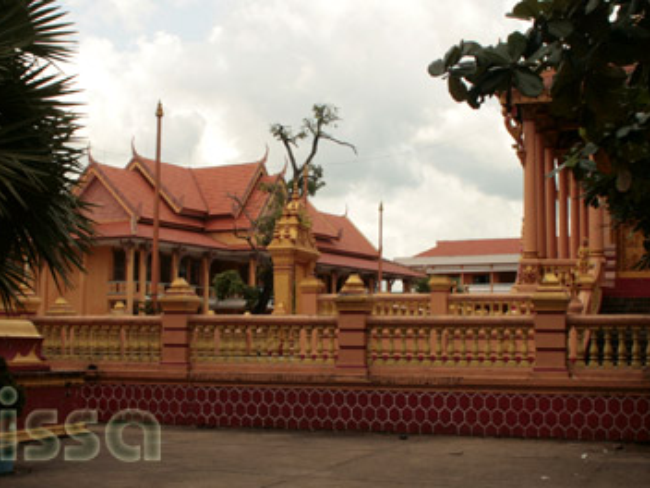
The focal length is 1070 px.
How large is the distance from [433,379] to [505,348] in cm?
93

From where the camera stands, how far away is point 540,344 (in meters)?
12.5

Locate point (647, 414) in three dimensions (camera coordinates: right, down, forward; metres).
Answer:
(3.56, 1.89, 12.05)

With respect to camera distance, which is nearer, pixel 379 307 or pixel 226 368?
pixel 226 368

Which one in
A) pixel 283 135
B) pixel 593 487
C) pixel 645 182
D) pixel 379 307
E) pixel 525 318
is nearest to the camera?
pixel 593 487

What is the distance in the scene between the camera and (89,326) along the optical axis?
15262 mm

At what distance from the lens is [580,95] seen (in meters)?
5.61

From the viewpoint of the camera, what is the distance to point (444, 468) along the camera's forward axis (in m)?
9.65

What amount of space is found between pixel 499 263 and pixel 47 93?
61.8 meters

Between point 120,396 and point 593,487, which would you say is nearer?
point 593,487

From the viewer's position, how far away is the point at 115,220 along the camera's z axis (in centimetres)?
4189

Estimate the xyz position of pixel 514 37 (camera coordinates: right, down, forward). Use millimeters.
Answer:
(880, -960, 5041)

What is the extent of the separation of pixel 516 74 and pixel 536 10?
1.17 ft

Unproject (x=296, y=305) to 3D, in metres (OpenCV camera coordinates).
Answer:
(-0.54, 1.16, 20.06)

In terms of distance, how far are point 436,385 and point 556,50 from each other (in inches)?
319

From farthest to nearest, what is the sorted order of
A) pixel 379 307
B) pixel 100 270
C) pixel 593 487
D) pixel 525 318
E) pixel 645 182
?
1. pixel 100 270
2. pixel 379 307
3. pixel 525 318
4. pixel 645 182
5. pixel 593 487

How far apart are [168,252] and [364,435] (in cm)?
3173

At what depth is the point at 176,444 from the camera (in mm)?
11665

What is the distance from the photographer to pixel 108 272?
4296 cm

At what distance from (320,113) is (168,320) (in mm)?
20531

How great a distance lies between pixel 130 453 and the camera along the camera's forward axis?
1043 centimetres

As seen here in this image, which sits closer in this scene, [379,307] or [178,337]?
[178,337]

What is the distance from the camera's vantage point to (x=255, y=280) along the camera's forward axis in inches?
1932
